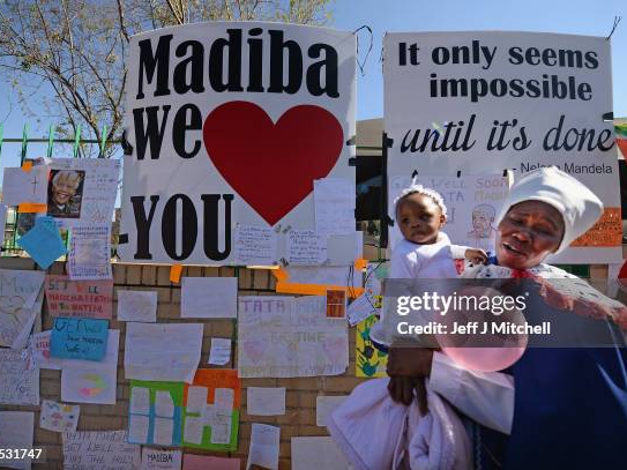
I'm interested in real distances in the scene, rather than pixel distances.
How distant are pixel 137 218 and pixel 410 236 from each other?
206 cm

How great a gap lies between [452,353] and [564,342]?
29cm

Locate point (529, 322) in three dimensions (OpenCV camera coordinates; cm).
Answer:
(59, 24, 114)

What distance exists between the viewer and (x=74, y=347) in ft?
10.2

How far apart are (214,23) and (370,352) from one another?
106 inches

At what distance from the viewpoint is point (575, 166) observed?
3.06 m

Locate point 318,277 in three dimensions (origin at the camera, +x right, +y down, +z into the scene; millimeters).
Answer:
(34, 308, 3019)

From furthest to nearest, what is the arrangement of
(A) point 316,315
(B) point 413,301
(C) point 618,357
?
1. (A) point 316,315
2. (B) point 413,301
3. (C) point 618,357

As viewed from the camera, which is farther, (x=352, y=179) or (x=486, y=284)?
(x=352, y=179)

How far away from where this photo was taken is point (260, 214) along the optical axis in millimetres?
3010

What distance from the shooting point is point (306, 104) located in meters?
3.07

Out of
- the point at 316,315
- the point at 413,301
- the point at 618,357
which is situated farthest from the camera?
the point at 316,315

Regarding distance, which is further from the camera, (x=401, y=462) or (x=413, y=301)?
(x=413, y=301)

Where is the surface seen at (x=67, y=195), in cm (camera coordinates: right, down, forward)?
(-186, -30, 321)

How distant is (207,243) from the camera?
9.89 ft

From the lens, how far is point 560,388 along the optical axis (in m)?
1.06

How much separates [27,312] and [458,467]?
129 inches

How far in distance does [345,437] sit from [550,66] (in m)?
3.15

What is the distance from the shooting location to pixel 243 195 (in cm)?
301

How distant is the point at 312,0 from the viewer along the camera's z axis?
10.8m

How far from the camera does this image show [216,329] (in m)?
3.04

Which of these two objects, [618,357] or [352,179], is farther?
[352,179]

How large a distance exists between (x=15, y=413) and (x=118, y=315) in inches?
43.1
